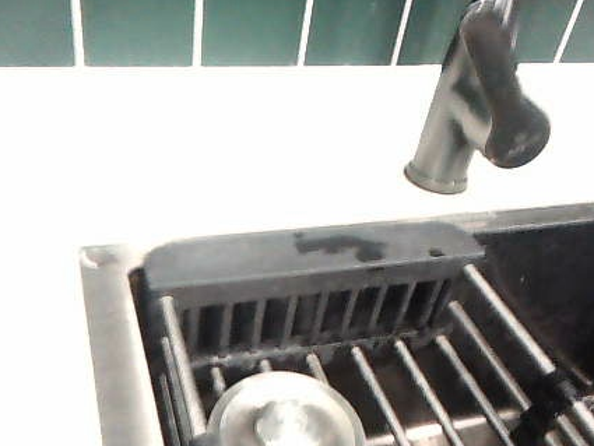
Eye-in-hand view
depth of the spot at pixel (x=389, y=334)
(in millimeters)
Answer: Approx. 421 millimeters.
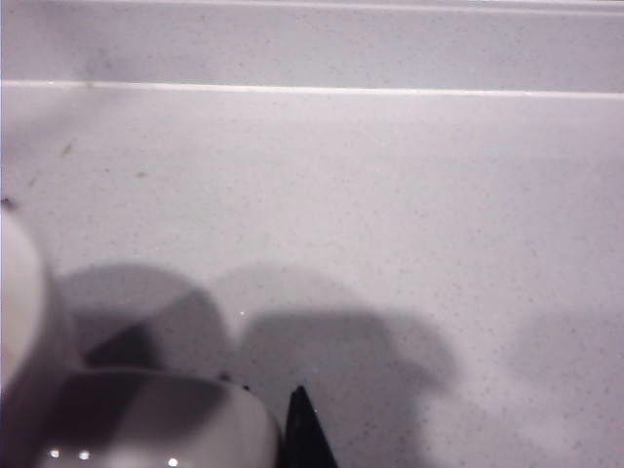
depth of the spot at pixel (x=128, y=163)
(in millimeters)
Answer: Approx. 234 millimeters.
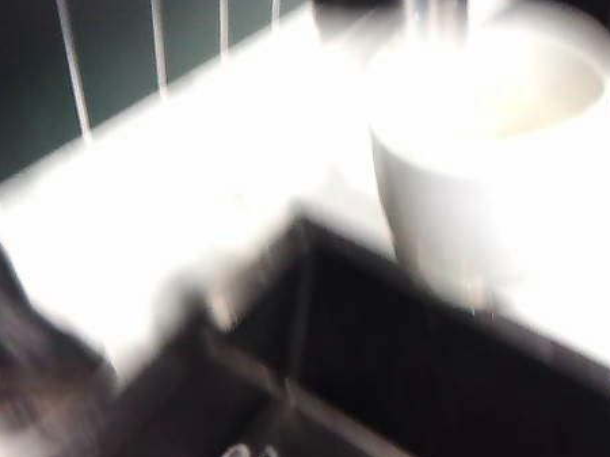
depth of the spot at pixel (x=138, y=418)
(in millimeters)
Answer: Approx. 357 millimeters.
